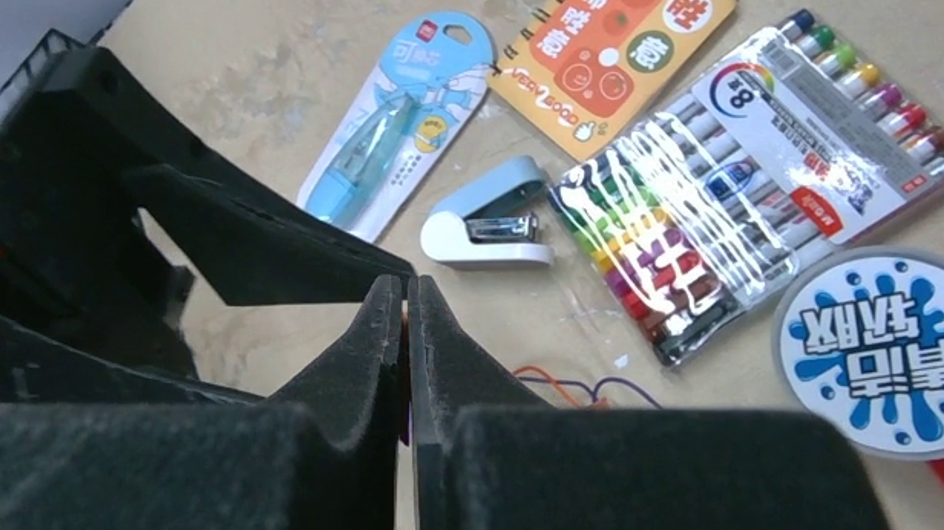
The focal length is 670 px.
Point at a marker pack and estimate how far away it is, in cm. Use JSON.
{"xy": [794, 150], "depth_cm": 27.4}
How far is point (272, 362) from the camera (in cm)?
40.7
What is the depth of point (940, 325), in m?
0.194
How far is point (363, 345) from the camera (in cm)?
10.0
